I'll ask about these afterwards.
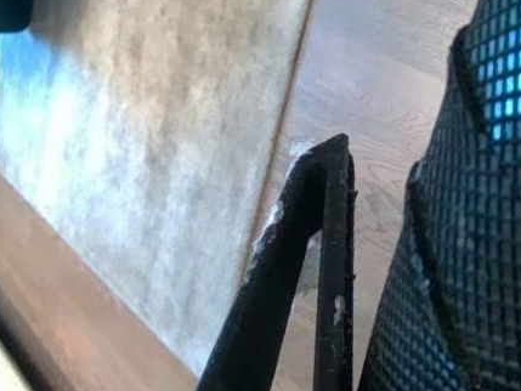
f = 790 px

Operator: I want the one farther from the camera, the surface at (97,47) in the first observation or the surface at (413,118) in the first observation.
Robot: The surface at (97,47) in the first observation.
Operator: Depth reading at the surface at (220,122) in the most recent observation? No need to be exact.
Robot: 2.0 m.
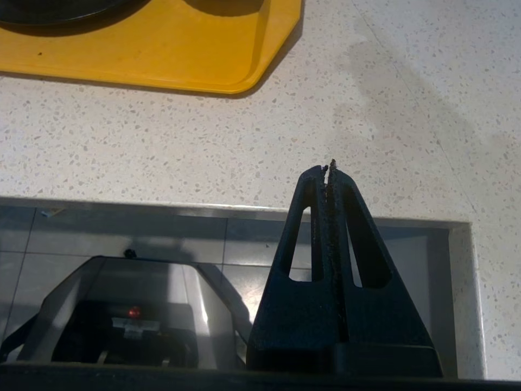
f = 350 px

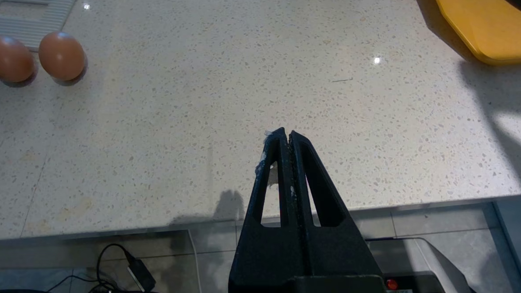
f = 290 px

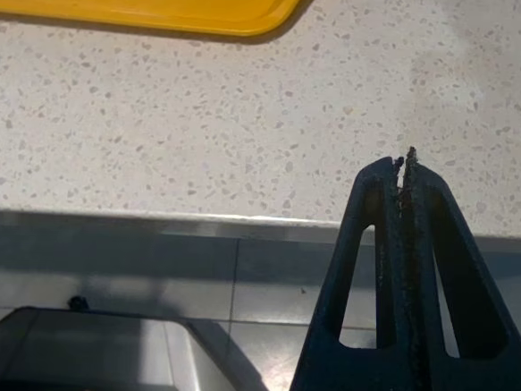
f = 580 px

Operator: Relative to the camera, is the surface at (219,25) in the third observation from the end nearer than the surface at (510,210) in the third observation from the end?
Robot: No.
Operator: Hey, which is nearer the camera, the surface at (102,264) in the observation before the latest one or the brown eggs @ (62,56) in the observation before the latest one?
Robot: The brown eggs @ (62,56) in the observation before the latest one.
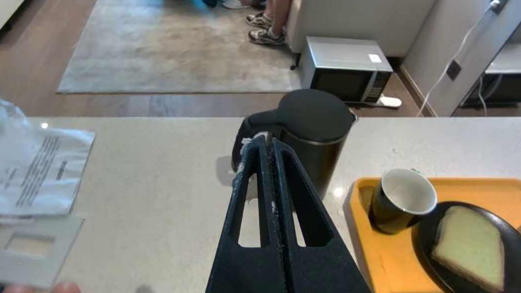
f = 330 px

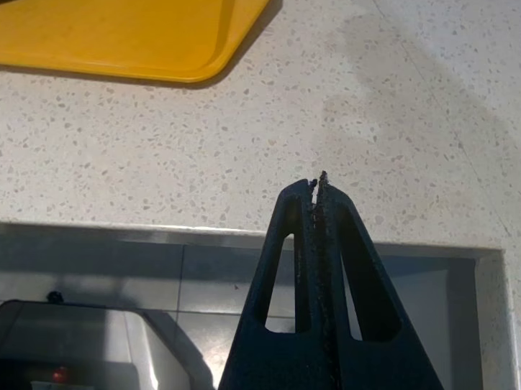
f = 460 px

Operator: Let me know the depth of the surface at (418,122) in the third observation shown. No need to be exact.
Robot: 0.3 m.
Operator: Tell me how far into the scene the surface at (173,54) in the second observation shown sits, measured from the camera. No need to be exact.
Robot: 0.3 m.
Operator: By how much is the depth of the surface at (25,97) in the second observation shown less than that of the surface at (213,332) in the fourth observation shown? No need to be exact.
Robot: 0.8 m.
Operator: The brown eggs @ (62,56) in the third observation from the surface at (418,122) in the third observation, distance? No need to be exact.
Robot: 0.4 m.
